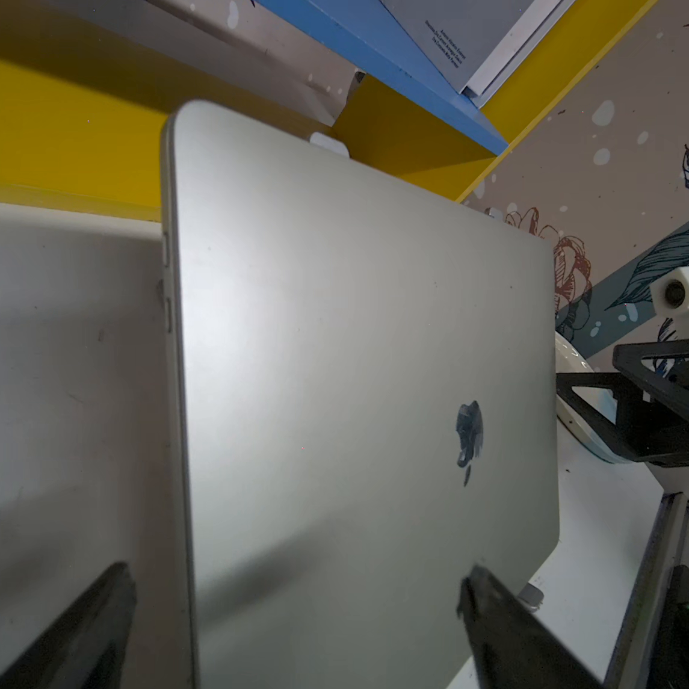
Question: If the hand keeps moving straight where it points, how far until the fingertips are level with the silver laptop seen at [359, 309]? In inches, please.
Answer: 2.7 in

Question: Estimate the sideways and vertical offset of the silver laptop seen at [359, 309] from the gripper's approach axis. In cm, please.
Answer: 2.0 cm right and 3.8 cm up

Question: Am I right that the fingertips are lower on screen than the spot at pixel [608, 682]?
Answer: no

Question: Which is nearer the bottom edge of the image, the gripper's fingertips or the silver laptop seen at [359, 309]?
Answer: the gripper's fingertips

